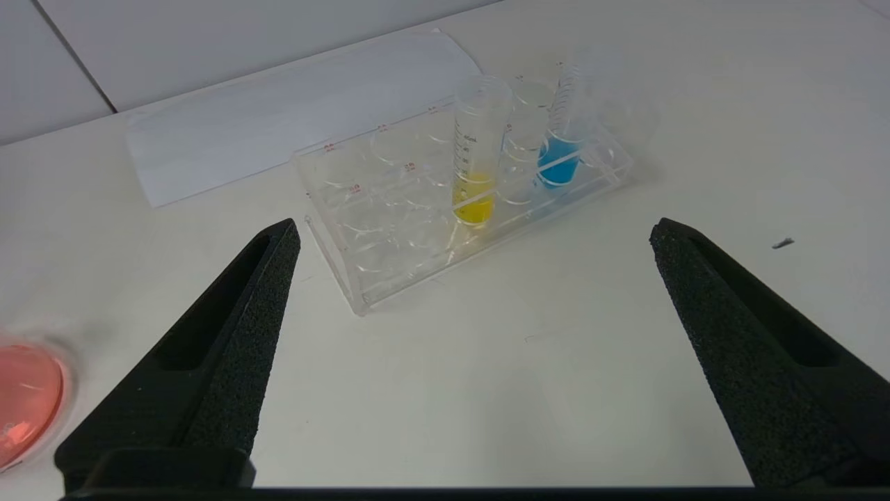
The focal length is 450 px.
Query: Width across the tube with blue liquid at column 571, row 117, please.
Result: 3 cm
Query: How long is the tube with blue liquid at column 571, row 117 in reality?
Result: 10 cm
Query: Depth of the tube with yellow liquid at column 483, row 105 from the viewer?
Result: 23 cm
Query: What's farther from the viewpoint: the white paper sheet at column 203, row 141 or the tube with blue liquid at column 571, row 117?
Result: The white paper sheet
